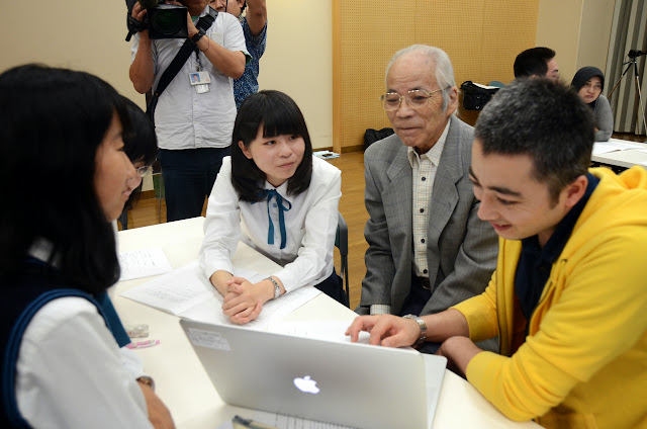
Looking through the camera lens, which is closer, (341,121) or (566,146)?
(566,146)

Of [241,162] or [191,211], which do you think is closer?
[241,162]

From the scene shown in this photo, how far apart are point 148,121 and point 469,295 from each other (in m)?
1.22

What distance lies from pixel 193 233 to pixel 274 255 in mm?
386

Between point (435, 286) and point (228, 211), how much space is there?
31.7 inches

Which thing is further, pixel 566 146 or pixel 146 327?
pixel 146 327

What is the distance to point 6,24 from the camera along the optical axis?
3.80 metres

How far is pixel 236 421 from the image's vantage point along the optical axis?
0.85m

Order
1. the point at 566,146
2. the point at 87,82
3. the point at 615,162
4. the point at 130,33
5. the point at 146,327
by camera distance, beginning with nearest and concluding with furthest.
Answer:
1. the point at 87,82
2. the point at 566,146
3. the point at 146,327
4. the point at 130,33
5. the point at 615,162

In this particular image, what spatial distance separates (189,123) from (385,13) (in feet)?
16.4

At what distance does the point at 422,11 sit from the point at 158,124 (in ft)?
18.2

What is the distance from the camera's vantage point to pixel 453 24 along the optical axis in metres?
7.02

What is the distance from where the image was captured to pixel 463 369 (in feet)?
3.47

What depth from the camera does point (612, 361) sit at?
935mm

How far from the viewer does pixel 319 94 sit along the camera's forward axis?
20.8 ft

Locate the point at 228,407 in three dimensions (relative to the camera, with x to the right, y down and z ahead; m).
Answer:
(-0.20, 0.40, 0.97)

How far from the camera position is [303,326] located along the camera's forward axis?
1228 millimetres

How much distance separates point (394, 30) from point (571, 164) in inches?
247

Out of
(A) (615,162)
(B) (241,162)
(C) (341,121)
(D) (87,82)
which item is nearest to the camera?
(D) (87,82)

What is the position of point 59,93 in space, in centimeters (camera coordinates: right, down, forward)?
(-38, -17, 66)

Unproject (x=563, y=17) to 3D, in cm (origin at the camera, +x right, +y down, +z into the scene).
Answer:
(370, -303, 718)

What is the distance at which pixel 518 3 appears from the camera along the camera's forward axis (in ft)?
24.6

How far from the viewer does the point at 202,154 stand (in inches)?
92.5
